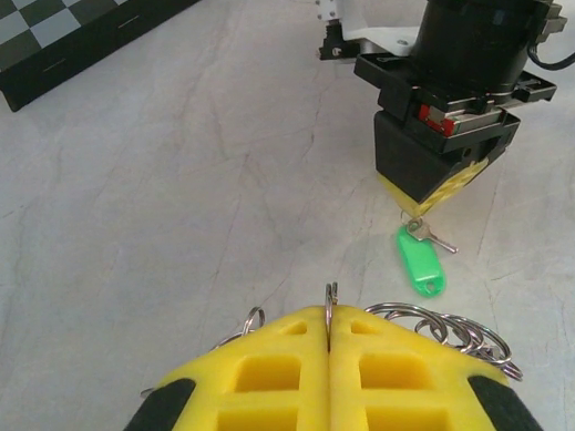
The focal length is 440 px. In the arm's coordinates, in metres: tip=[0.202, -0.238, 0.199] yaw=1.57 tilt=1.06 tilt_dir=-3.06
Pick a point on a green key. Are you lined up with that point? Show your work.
Green key: at (421, 266)
Where the gripper would land, going straight down: (376, 411)
Gap right in the image ≈ 0.035 m
Gap up in the image ≈ 0.080 m
Image right, in the arm's axes = (cos(yaw), sin(yaw)) = (cos(1.57), sin(1.57)) = (0.001, 1.000)
Image up, in the arm's axes = (-sin(yaw), cos(yaw)) = (-1.000, 0.001)
Move = gap right * image right + gap up * image up = 0.035 * (0.001, 1.000) + 0.080 * (-1.000, 0.001) = (-0.080, 0.035) m
Goal = tip + move = (0.202, -0.238) + (-0.080, 0.035) = (0.122, -0.203) m
Distance to move = sqrt((-0.080)^2 + 0.035^2) = 0.087 m
Lined up (within 0.02 m)? 0.087 >= 0.02, so no
